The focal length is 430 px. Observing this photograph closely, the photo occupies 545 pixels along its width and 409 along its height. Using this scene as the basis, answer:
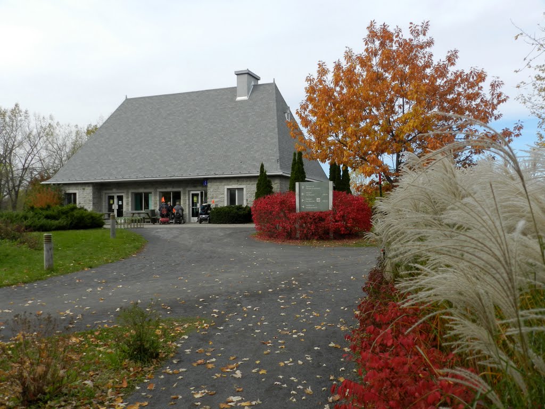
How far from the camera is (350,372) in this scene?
14.8 feet

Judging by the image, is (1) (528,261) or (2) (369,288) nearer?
(1) (528,261)

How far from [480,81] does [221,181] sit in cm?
1530

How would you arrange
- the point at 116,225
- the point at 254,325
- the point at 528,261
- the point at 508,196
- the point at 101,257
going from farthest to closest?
the point at 116,225 > the point at 101,257 > the point at 254,325 > the point at 508,196 > the point at 528,261

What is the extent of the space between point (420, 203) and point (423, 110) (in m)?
10.3

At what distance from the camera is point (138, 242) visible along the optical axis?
626 inches

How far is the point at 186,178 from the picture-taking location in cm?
2652

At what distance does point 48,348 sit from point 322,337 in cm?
314

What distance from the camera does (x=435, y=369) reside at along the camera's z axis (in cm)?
235

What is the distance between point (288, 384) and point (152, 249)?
11.1 metres

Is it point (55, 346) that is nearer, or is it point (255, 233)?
point (55, 346)

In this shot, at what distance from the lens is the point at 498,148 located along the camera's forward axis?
6.00 feet

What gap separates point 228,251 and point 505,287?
1234 centimetres

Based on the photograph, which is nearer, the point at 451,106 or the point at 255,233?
the point at 451,106

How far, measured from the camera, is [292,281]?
893 cm

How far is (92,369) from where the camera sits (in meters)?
4.67

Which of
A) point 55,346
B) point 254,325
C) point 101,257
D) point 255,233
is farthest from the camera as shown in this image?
point 255,233

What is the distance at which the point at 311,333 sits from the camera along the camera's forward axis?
5758 mm

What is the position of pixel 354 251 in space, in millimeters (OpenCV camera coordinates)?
(2514, 1440, 13273)

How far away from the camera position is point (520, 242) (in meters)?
1.97

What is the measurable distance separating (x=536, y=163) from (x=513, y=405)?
1.55 metres

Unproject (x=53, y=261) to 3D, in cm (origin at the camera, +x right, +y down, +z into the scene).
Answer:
(-575, 149, 1140)

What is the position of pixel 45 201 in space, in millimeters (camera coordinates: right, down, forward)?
(-12191, -186, 23312)
